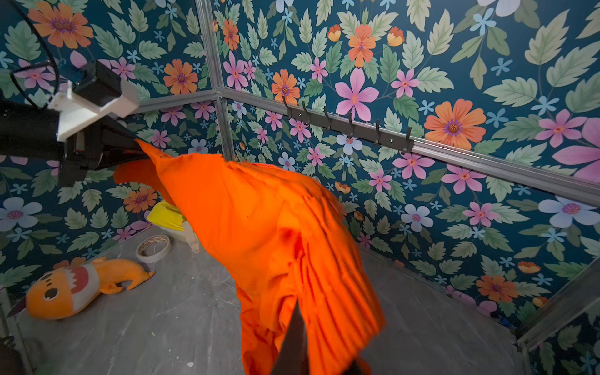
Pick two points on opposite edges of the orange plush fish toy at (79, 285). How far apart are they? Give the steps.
Physical size ≈ 9.8 cm
Edge pixels: (72, 266), (87, 304)
Size in the image = √((87 - 72)² + (304 - 266)²) = 41 px
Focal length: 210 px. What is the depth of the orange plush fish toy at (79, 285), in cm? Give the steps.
Depth = focal length × physical size / size in the image = 210 × 9.8 / 41 = 50.2 cm
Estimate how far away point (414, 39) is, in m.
0.452
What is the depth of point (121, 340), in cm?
49.5
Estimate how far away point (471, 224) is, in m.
0.549
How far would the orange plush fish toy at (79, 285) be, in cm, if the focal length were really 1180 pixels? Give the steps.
Depth = focal length × physical size / size in the image = 1180 × 9.8 / 41 = 282.0 cm
